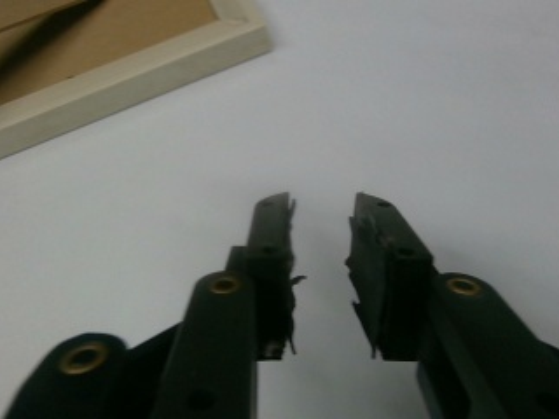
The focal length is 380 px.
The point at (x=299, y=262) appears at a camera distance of 16.4 centimetres.
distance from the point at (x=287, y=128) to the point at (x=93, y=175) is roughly 11.1 centimetres
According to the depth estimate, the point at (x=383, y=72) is 21.6 centimetres from the camera.
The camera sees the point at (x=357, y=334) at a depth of 14.4 centimetres.
